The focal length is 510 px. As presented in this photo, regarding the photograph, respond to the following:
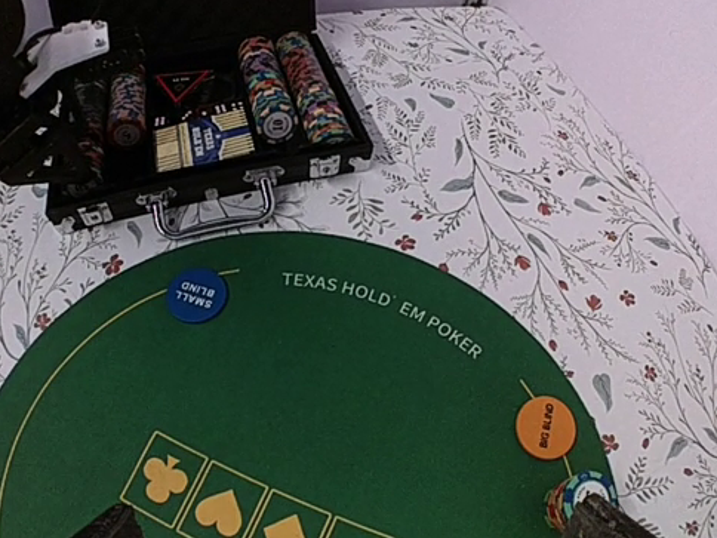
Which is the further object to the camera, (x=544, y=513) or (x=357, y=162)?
(x=357, y=162)

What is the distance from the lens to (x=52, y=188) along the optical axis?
38.7cm

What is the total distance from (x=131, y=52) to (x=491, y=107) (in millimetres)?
391

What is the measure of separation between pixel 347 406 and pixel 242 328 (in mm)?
98

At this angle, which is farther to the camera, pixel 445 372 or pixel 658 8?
pixel 658 8

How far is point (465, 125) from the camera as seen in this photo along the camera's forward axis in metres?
0.522

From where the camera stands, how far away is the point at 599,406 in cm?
35.8

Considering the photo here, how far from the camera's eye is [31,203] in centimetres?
41.5

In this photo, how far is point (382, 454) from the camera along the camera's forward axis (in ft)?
1.071

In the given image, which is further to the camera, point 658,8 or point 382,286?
point 658,8

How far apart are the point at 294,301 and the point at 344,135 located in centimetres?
15.5

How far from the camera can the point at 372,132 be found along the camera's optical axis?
1.643 feet

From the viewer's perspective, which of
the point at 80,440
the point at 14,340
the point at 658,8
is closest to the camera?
the point at 80,440

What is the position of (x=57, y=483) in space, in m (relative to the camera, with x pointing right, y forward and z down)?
(-0.210, 0.286, 0.149)

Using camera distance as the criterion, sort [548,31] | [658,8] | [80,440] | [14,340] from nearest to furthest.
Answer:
[80,440] < [14,340] < [658,8] < [548,31]

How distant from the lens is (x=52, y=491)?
0.283 meters

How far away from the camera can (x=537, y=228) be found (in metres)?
0.450

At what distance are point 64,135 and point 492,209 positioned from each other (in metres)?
0.369

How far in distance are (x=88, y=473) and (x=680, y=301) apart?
0.527 m

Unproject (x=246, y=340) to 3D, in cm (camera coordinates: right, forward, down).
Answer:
(-8.2, 36.3, 5.2)

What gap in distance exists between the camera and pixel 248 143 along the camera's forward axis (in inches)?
17.11

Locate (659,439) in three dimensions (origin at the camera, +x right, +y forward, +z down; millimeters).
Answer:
(247, 345, 137)

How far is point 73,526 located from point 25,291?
204mm
